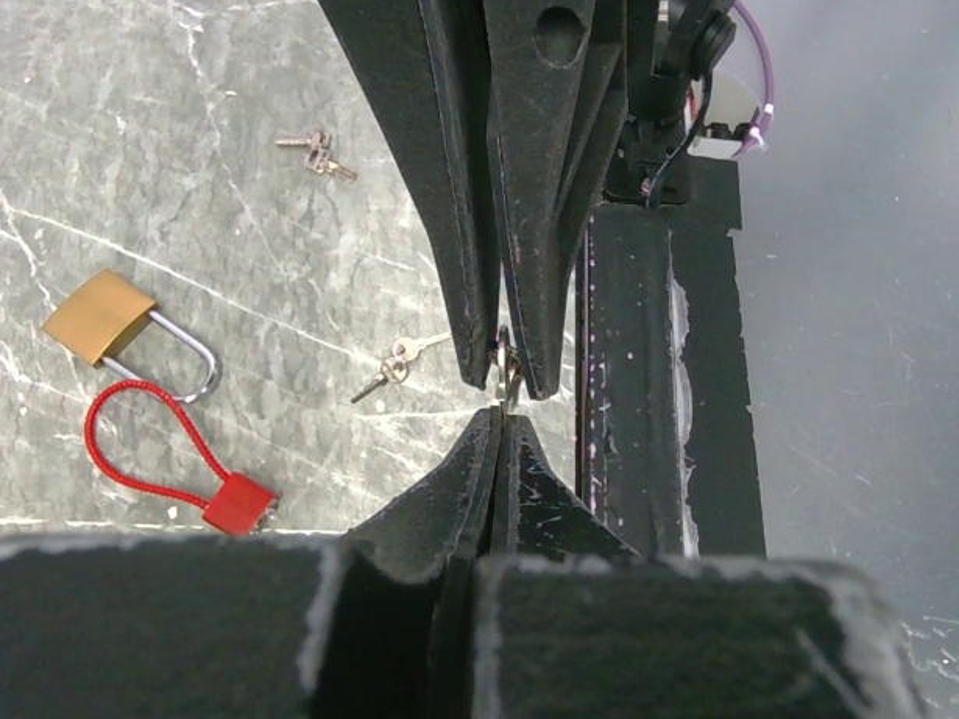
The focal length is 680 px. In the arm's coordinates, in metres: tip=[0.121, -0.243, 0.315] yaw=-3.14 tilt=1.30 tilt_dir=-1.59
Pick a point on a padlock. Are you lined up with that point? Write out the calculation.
Padlock: pixel (109, 317)
Where the gripper would land, going straight down: (483, 567)
Error right in the image ≈ -0.256 m
Error up in the image ≈ 0.150 m
Image right, in the arm's axes = (cos(yaw), sin(yaw)) = (cos(-3.14), sin(-3.14)) = (-1.000, -0.002)
Image up, in the arm's axes = (-sin(yaw), cos(yaw)) = (0.002, -1.000)
Move = error right × image right + error up × image up = -0.256 × (-1.000, -0.002) + 0.150 × (0.002, -1.000) = (0.256, -0.149) m
New position = tip + move = (0.121, -0.243) + (0.256, -0.149) = (0.377, -0.392) m
Length of the move = √(0.256² + (-0.149)²) = 0.296 m
Lined up (within 0.02 m)? 0.296 ≥ 0.02, so no
